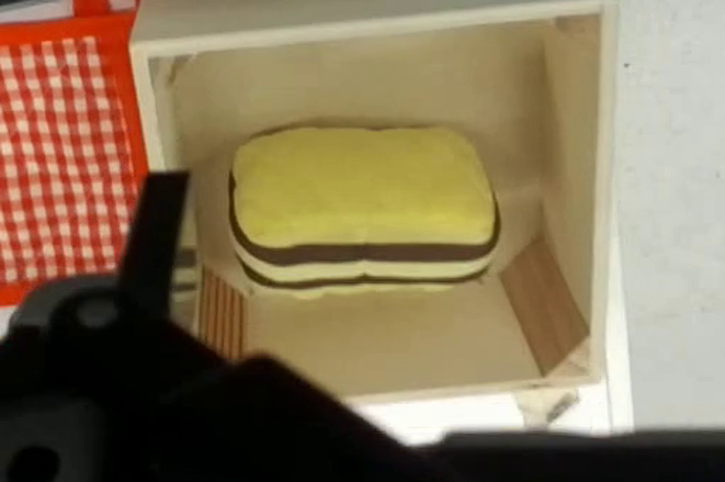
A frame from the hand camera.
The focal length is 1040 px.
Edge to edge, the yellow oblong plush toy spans five centimetres.
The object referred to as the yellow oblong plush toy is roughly eight centimetres long.
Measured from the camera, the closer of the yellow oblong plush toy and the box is the box.
